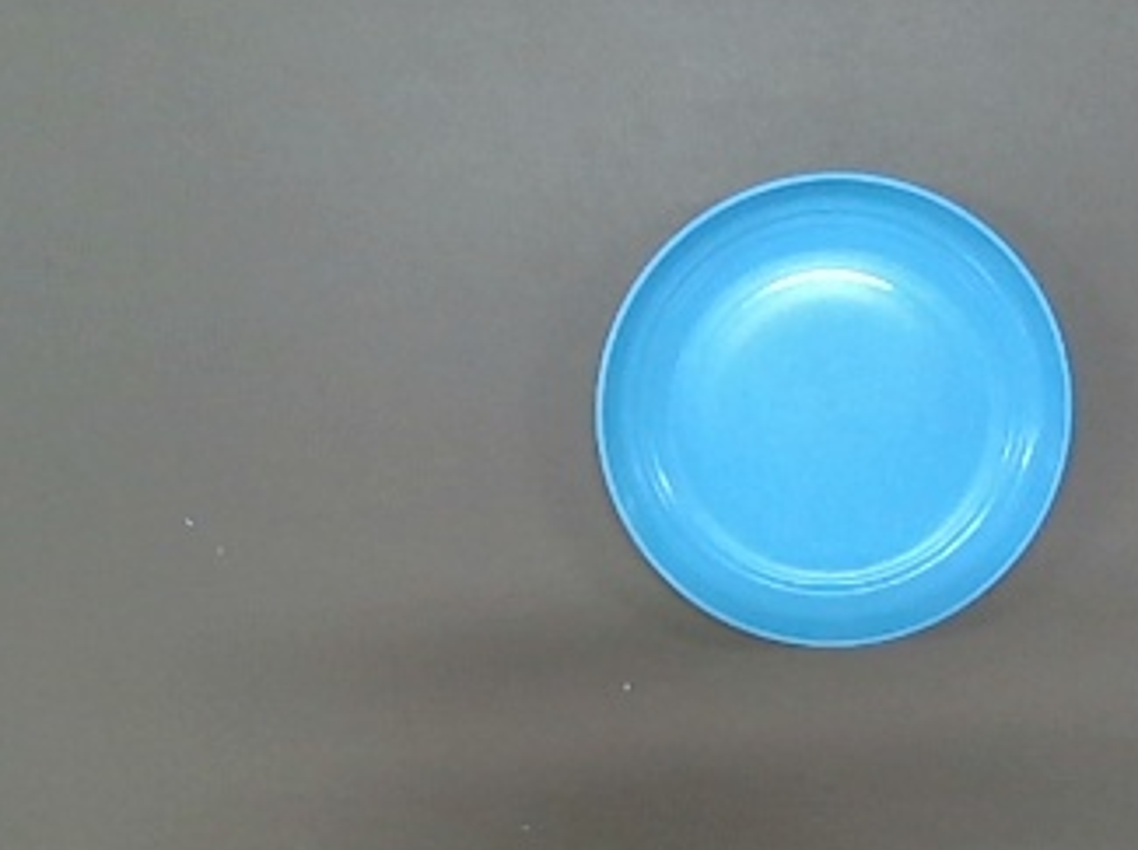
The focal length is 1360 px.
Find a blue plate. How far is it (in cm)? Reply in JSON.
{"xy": [835, 383], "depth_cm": 57.7}
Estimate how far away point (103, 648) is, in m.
0.601
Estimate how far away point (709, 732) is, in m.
0.608
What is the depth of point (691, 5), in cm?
55.9
